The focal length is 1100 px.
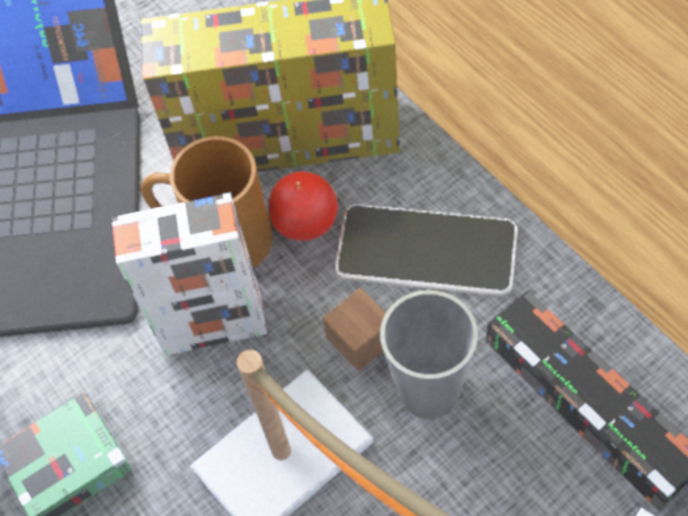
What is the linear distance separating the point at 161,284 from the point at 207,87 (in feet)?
0.595

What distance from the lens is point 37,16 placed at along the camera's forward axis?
1.014 m

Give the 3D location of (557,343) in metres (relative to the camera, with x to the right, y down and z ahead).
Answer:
(0.173, 0.070, 0.896)

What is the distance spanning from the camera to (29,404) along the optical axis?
944 mm

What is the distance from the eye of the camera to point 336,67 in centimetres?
91.9

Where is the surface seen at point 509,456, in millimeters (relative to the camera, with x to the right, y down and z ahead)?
(133, 160, 893)

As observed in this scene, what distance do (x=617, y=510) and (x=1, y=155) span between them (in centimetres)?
64.7

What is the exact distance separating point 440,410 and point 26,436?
0.337 metres

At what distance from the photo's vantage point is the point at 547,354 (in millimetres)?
892

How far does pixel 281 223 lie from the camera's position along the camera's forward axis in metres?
0.967

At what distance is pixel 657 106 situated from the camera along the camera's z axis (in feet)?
6.245

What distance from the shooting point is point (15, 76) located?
104.8 cm

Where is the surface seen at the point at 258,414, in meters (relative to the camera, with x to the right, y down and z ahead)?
(-0.062, 0.113, 0.801)

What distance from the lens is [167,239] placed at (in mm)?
815

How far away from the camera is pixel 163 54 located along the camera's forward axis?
35.94 inches
